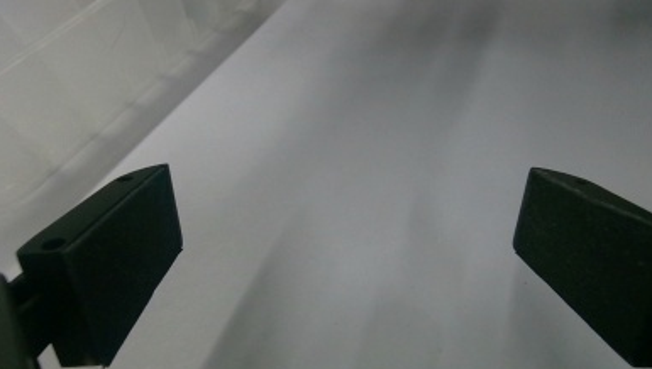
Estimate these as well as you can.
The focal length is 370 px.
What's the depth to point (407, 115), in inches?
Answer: Around 7.0 in
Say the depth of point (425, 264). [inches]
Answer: Around 5.1 in
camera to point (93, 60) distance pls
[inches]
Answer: Around 6.3 in
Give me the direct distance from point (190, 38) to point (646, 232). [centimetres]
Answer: Around 21.9 cm
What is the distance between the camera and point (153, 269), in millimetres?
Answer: Around 83 mm
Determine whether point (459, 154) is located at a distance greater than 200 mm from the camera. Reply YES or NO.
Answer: NO
